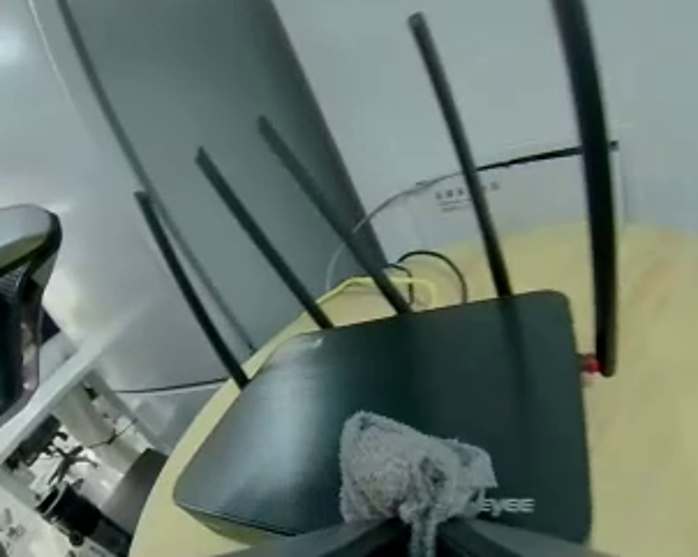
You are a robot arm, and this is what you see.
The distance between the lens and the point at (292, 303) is 23.1 inches.
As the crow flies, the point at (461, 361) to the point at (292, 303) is 17.5 inches.
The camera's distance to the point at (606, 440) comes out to 4.9 inches.
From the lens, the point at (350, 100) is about 19.4 inches away.
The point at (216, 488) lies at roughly 6.9 inches from the camera.
